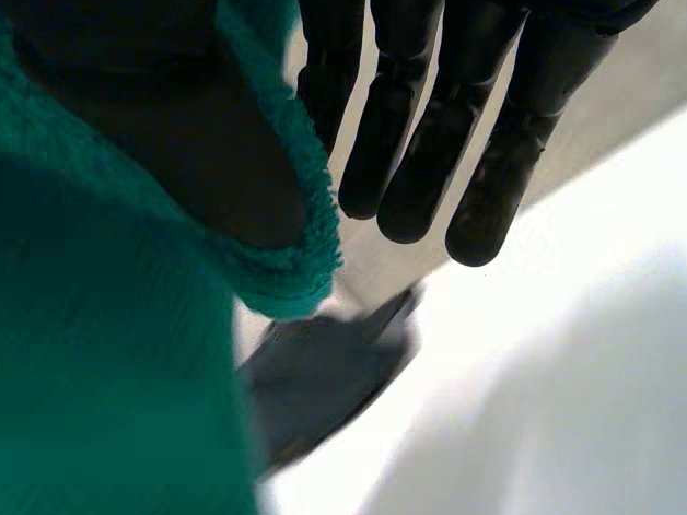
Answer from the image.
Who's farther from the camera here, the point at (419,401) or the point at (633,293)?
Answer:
The point at (419,401)
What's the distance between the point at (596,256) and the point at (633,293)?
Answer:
3.1 inches
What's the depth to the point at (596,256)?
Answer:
12.1 inches
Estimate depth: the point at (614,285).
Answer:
10.1 inches
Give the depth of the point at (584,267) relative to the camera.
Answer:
12.2 inches
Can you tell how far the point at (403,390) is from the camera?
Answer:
14.2 inches
